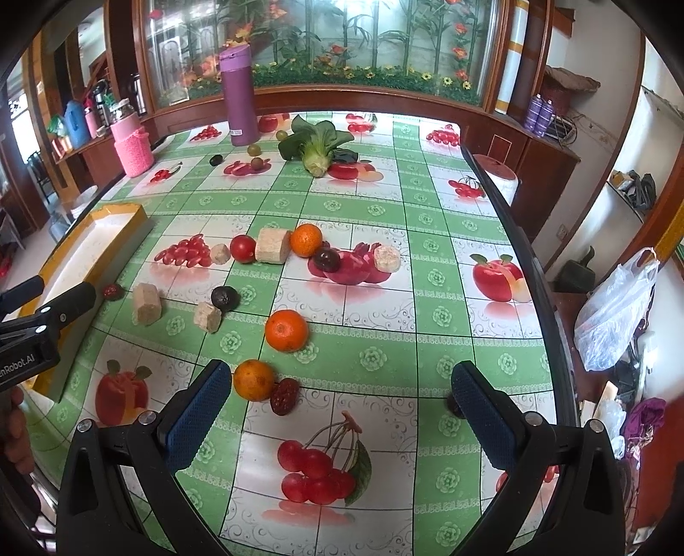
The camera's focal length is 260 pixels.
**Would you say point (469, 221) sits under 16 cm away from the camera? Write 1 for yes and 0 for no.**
0

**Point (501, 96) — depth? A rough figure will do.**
95 cm.

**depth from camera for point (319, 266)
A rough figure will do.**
26 cm.

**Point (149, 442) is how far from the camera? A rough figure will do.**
5 cm.

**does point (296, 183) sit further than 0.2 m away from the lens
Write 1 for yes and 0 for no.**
1

